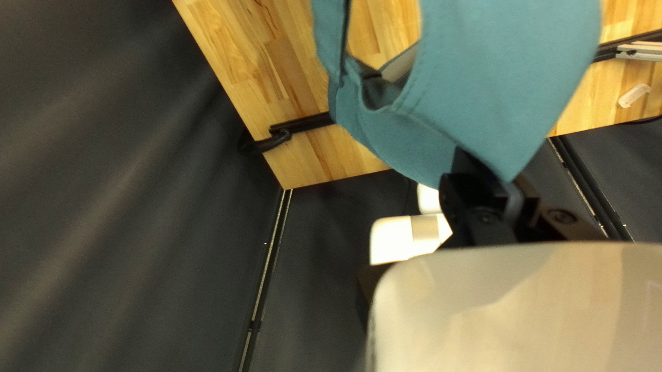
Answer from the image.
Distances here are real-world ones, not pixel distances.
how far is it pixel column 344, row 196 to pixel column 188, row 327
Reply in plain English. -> In the real scene, pixel column 344, row 196 and pixel column 188, row 327 are separated by 56.6 centimeters, point to point.
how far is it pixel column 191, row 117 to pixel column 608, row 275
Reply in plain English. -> In the real scene, pixel column 191, row 117 and pixel column 608, row 275 are separated by 73.6 centimeters, point to point.
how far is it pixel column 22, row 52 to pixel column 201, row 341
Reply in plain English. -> In the real scene, pixel column 22, row 52 and pixel column 201, row 341 are separated by 53.1 centimeters, point to point.
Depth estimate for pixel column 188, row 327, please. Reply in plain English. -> From the viewpoint of this photo, pixel column 188, row 327 is 64.3 centimeters away.
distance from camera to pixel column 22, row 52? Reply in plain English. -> The z-distance from the camera to pixel column 22, row 52 is 41.6 centimeters.
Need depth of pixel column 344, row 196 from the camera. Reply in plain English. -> Relative to the camera, pixel column 344, row 196 sits at a depth of 107.7 centimeters.
